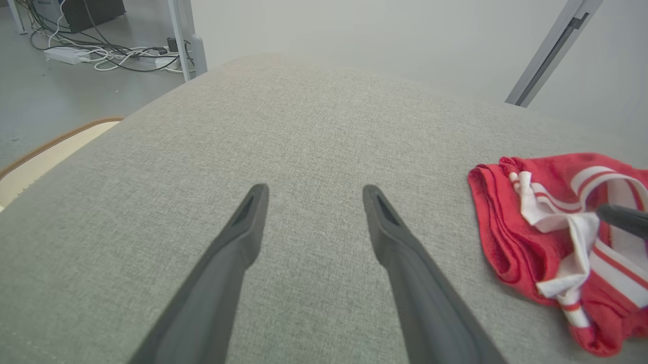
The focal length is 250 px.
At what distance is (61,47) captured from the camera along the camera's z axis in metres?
1.32

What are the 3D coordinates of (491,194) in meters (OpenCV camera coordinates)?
(0.132, 0.015, 0.193)

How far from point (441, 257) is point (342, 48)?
694mm

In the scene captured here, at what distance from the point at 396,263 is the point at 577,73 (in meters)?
0.85

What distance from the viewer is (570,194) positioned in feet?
0.58

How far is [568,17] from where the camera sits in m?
0.53

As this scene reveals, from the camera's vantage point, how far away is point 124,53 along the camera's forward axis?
4.245ft

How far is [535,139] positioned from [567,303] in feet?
0.76

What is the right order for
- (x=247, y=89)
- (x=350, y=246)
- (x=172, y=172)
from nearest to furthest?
1. (x=350, y=246)
2. (x=172, y=172)
3. (x=247, y=89)

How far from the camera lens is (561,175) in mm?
186

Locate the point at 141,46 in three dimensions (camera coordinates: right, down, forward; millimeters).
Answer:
(-1056, -753, 1409)

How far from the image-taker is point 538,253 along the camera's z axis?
0.15 m

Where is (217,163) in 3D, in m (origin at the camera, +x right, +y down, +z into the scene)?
(-0.089, -0.010, 0.211)

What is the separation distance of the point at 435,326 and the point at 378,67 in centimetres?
76.0

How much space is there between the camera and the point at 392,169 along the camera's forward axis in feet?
0.73

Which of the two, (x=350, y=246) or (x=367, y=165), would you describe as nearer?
(x=350, y=246)

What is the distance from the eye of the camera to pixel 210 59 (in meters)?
0.88

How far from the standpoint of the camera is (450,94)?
38.9cm

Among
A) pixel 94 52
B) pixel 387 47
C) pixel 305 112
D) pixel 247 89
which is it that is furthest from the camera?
pixel 94 52

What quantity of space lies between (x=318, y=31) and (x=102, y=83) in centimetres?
111.2

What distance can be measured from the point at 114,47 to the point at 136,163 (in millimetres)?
1684

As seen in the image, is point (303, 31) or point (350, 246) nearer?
point (350, 246)

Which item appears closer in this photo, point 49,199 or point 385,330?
point 385,330
